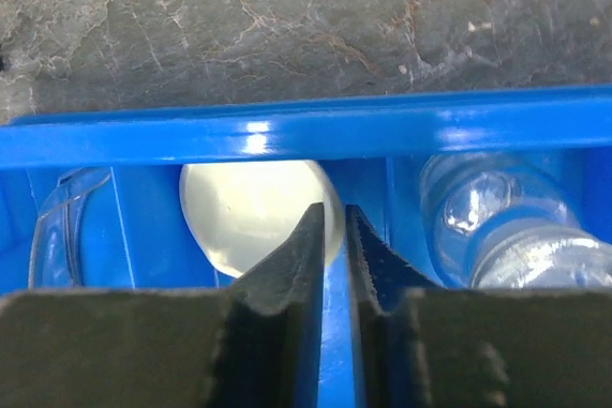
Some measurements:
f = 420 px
Say whether the blue tray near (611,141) is less than 15 cm from the pincer tips. (Y/N) Answer: Y
